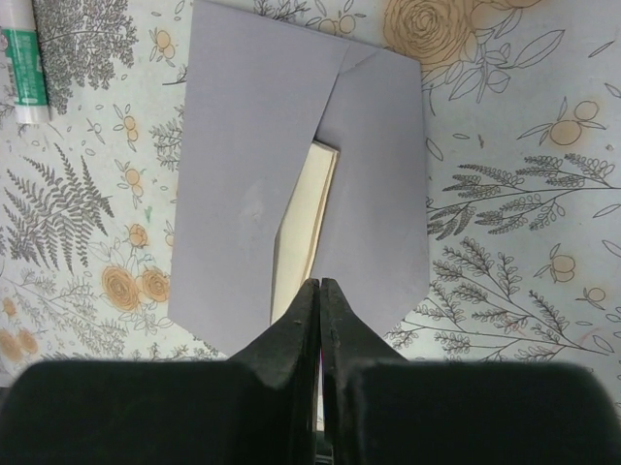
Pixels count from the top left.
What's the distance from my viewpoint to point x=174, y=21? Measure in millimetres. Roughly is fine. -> 242
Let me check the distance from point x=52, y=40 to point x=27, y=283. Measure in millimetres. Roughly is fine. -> 227
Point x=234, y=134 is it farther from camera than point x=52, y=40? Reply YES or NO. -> NO
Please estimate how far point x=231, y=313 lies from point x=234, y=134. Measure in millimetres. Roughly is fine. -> 123
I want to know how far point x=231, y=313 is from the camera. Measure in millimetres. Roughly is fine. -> 291
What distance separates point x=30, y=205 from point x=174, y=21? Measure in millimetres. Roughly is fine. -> 217
